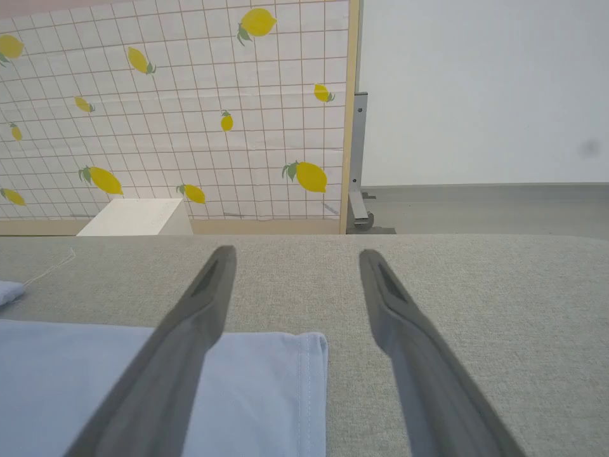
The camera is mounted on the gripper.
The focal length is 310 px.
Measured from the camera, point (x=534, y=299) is 10.8 inches away.
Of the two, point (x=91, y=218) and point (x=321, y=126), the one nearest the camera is point (x=321, y=126).
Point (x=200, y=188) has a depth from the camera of 31.8 inches.
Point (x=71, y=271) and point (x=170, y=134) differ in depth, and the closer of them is point (x=71, y=271).
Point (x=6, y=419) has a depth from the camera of 7.3 inches.
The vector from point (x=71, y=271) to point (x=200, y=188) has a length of 20.6 inches.
